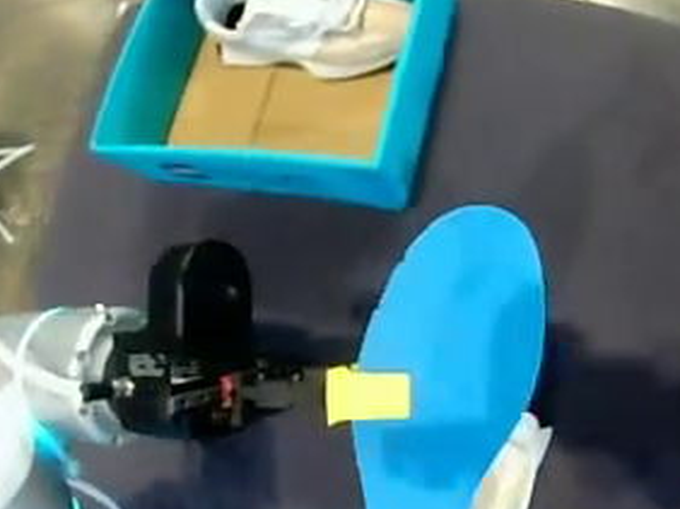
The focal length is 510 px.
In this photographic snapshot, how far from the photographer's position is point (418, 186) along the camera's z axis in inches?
22.67

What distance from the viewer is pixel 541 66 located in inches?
21.87

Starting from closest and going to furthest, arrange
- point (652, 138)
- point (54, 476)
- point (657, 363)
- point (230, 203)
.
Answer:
point (54, 476) → point (657, 363) → point (652, 138) → point (230, 203)

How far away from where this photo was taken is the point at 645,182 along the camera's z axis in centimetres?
49.7

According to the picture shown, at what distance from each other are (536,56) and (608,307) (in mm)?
315

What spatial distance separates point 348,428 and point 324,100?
0.402 m

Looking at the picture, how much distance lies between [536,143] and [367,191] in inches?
7.96

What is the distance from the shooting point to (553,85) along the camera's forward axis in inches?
21.56

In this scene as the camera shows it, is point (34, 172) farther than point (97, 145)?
Yes

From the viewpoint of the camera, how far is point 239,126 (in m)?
0.660

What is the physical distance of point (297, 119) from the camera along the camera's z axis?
0.635m

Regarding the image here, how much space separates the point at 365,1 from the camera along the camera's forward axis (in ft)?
1.776

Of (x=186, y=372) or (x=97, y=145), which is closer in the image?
(x=186, y=372)

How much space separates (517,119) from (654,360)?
31.4 cm

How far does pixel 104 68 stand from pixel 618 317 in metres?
0.862

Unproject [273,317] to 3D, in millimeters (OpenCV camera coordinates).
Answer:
(-80, 74, 604)

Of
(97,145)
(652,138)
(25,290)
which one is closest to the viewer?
(652,138)

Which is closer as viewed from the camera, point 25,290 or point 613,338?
point 613,338

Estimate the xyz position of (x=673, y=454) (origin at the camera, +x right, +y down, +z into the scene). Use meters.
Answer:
(0.365, 0.206, 0.436)

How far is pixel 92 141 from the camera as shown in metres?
0.566

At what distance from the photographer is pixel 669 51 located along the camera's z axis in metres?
0.509

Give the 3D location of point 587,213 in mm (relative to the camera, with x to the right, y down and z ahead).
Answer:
(268, -54, 512)

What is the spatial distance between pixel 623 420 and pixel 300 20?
573mm
